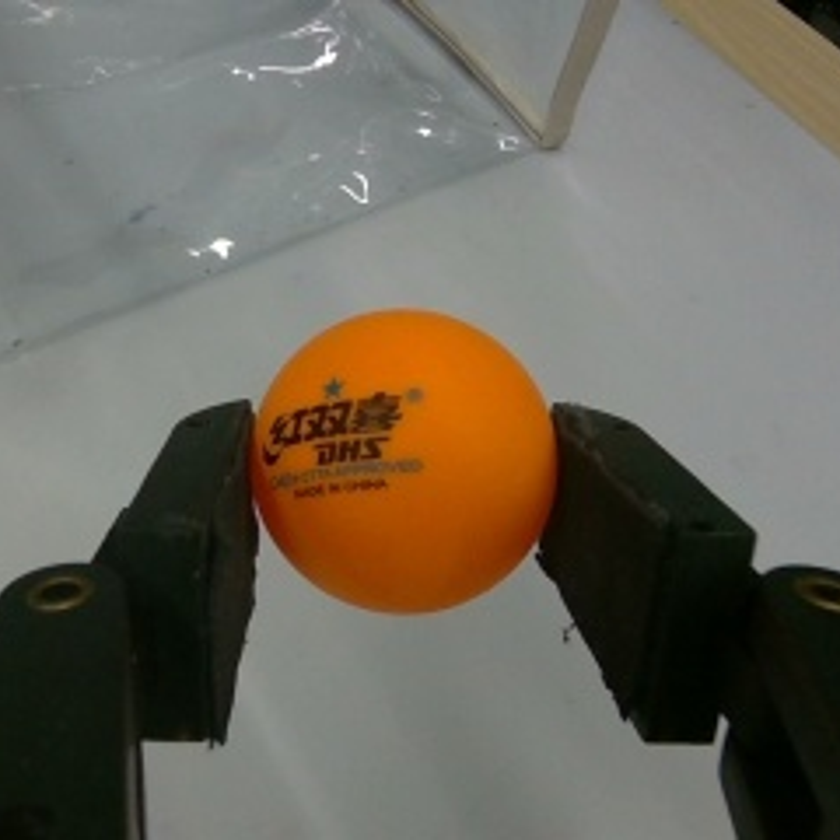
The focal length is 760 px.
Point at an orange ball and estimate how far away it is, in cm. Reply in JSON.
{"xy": [404, 446], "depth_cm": 6.9}
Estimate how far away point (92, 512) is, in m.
0.21
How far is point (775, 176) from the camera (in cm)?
30.2
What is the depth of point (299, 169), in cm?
28.0
